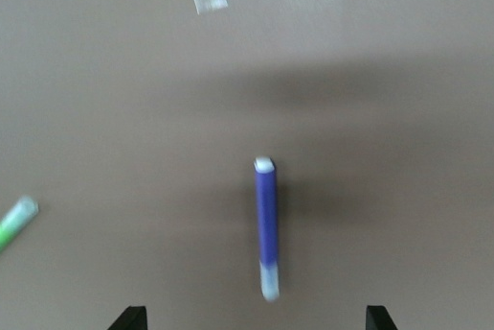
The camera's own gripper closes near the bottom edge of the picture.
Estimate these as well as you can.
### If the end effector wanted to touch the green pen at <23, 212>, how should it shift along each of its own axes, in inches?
8.9 left, 0.5 up, 6.9 forward

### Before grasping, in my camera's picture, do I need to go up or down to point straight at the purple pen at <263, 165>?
up

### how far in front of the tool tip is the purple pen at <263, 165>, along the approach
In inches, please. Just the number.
5.4

